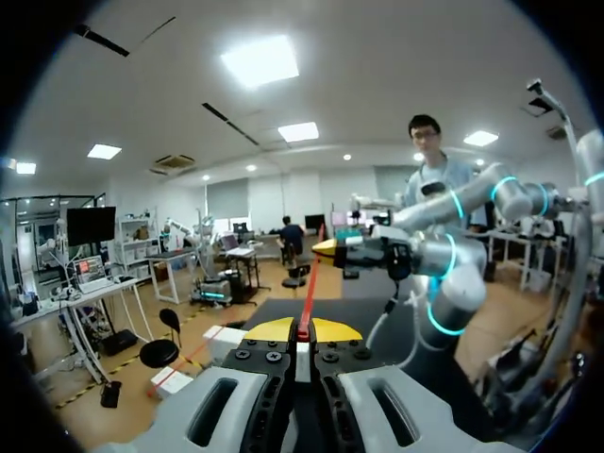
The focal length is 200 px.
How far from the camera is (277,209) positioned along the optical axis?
17.548 feet

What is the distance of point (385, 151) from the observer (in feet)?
12.782

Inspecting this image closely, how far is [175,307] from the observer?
94.26 inches

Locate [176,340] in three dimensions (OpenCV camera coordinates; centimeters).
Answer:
(-138.9, 114.1, 158.5)

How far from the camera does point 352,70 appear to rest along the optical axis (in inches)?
58.89

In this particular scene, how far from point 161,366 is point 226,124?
115.66 inches

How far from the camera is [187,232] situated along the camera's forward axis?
98.46 inches

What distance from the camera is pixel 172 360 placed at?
880mm

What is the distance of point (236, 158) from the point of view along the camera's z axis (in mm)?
3934

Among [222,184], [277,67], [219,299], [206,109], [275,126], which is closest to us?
[277,67]

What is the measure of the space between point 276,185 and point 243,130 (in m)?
2.564

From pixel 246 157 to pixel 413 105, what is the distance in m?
3.319

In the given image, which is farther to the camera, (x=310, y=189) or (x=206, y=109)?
(x=310, y=189)

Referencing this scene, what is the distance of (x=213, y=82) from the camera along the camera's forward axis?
1.433 m

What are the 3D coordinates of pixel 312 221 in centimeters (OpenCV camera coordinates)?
(15.0, -30.7, 491.7)

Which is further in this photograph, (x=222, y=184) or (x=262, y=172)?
(x=222, y=184)

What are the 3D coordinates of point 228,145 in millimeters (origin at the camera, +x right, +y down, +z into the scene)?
(-1442, -1631, 3255)

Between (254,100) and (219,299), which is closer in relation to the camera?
(254,100)

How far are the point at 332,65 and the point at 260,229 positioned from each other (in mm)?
4578

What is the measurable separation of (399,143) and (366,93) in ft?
6.287

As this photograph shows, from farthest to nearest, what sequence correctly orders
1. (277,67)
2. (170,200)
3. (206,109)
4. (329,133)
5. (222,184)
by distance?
(222,184), (170,200), (329,133), (206,109), (277,67)

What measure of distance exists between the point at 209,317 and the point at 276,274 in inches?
79.45

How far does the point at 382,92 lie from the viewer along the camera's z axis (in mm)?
1866
